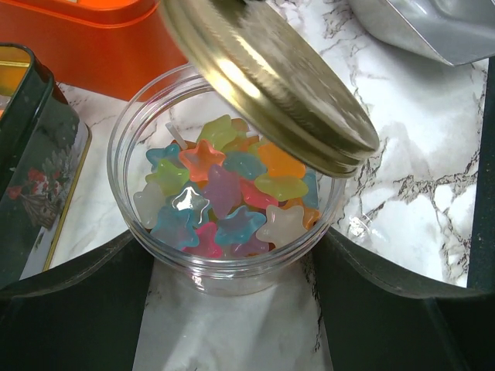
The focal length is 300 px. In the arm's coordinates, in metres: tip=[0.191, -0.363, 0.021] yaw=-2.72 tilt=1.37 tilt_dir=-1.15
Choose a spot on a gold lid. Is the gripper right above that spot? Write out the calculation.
Gold lid: at (253, 58)
Where the gripper would land: (236, 227)
Gap right in the image ≈ 0.005 m
Gap up in the image ≈ 0.001 m
Image right, in the arm's axes = (cos(yaw), sin(yaw)) = (cos(-2.72), sin(-2.72)) = (-0.912, -0.409)
Image up, in the arm's axes = (-sin(yaw), cos(yaw)) = (0.409, -0.912)
Move = gap right × image right + gap up × image up = 0.005 × (-0.912, -0.409) + 0.001 × (0.409, -0.912) = (-0.004, -0.003) m
New position = tip + move = (0.191, -0.363) + (-0.004, -0.003) = (0.187, -0.366) m
Length of the move = √((-0.004)² + (-0.003)²) = 0.005 m
Lined up (within 0.02 m)? 0.005 < 0.02, so yes
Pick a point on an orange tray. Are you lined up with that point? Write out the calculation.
Orange tray: at (105, 46)
Where the gripper would land: (236, 227)
Gap right in the image ≈ -0.069 m
Gap up in the image ≈ 0.083 m
Image right, in the arm's axes = (cos(yaw), sin(yaw)) = (cos(-2.72), sin(-2.72)) = (-0.912, -0.409)
Image up, in the arm's axes = (-sin(yaw), cos(yaw)) = (0.409, -0.912)
Move = gap right × image right + gap up × image up = -0.069 × (-0.912, -0.409) + 0.083 × (0.409, -0.912) = (0.097, -0.047) m
New position = tip + move = (0.191, -0.363) + (0.097, -0.047) = (0.288, -0.410) m
Length of the move = √(0.097² + (-0.047)²) = 0.108 m
Lined up (within 0.02 m)? 0.108 ≥ 0.02, so no
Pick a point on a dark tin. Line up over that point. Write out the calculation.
Dark tin: at (45, 139)
Where the gripper would land: (236, 227)
Gap right in the image ≈ -0.088 m
Gap up in the image ≈ 0.029 m
Image right, in the arm's axes = (cos(yaw), sin(yaw)) = (cos(-2.72), sin(-2.72)) = (-0.912, -0.409)
Image up, in the arm's axes = (-sin(yaw), cos(yaw)) = (0.409, -0.912)
Move = gap right × image right + gap up × image up = -0.088 × (-0.912, -0.409) + 0.029 × (0.409, -0.912) = (0.092, 0.010) m
New position = tip + move = (0.191, -0.363) + (0.092, 0.010) = (0.283, -0.353) m
Length of the move = √(0.092² + 0.010²) = 0.093 m
Lined up before the move (within 0.02 m)? 0.093 ≥ 0.02, so no
